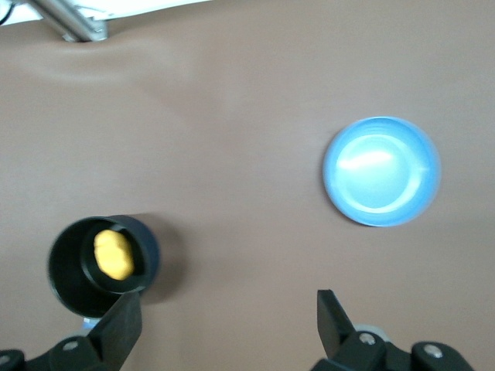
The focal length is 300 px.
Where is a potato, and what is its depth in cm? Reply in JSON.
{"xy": [113, 256], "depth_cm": 52.7}
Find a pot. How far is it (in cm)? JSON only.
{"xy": [152, 259], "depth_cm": 50.7}
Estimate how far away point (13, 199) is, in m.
0.577
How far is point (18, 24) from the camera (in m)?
0.575
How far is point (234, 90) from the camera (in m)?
0.564
